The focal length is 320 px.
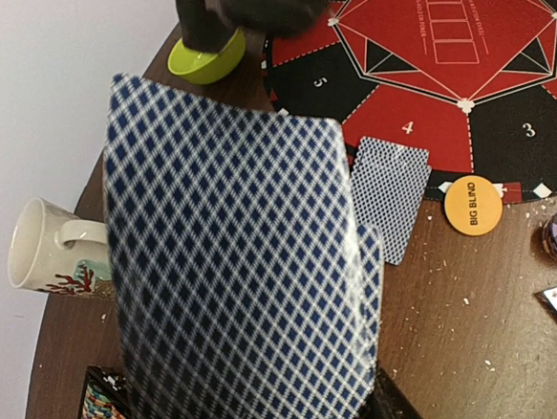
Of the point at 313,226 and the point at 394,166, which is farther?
the point at 394,166

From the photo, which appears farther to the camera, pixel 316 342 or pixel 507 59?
pixel 507 59

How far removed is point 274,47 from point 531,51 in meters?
0.31

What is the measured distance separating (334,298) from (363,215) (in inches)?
7.70

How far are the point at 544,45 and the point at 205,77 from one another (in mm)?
403

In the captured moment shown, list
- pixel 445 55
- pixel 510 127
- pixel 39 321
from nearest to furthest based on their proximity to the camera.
1. pixel 510 127
2. pixel 445 55
3. pixel 39 321

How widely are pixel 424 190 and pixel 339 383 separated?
0.692ft

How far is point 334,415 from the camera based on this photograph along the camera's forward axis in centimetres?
6.7

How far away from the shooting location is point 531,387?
158 millimetres

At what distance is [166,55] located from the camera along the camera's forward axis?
509mm

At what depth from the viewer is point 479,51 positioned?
26.2cm

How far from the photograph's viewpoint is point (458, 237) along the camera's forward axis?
223mm

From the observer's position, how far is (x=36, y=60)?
35.8cm

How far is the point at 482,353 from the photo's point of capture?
18.5 centimetres

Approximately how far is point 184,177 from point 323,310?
0.04 m

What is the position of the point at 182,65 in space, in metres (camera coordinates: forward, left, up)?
(0.401, 0.134, 0.198)

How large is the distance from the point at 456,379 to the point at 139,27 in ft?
2.20

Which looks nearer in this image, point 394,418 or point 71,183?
point 394,418

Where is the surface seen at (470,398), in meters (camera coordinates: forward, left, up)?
(0.177, -0.139, -0.137)

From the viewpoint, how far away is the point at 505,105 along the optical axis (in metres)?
0.23

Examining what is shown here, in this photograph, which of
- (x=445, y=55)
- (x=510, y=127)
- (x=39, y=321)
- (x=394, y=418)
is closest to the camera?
(x=394, y=418)

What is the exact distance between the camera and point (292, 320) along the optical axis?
0.07 metres

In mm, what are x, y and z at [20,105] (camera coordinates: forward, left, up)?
(356, 384, 155)
